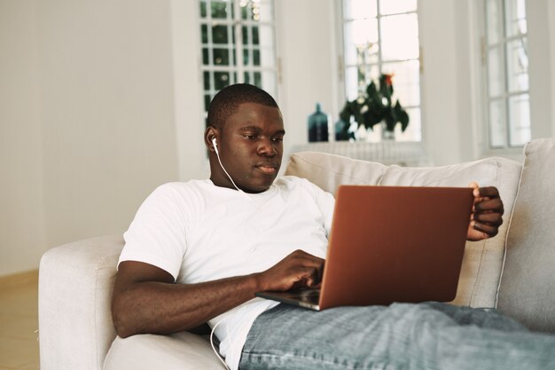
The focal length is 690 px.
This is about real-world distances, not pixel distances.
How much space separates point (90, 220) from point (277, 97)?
1.88 m

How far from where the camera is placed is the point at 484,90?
5.39 meters

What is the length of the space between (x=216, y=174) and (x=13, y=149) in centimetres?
374

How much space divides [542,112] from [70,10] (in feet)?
11.9

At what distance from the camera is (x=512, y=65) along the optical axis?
16.3 feet

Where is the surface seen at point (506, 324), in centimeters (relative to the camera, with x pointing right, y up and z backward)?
(46, -28, -137)

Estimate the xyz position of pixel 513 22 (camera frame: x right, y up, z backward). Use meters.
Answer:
(1.68, 1.15, -4.88)

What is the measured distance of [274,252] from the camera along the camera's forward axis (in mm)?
1751

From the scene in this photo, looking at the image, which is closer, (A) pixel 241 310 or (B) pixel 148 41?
(A) pixel 241 310

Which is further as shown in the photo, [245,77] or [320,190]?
[245,77]

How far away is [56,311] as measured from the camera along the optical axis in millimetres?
1735

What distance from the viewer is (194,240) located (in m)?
1.74

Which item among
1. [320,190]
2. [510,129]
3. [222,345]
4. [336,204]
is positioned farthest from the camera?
[510,129]

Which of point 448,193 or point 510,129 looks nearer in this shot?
point 448,193

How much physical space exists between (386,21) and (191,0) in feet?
5.61

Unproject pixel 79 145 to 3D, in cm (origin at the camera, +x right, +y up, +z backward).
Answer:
(-158, 31, -547)

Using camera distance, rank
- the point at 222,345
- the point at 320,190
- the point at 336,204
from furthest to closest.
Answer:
the point at 320,190 → the point at 222,345 → the point at 336,204

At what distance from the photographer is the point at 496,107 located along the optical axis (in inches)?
208

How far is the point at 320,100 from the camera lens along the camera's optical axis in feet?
19.9

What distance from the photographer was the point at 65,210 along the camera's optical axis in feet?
18.0

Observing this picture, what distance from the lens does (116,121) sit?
5.46m

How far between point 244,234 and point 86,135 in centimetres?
401

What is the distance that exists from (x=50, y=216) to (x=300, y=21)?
2662 millimetres
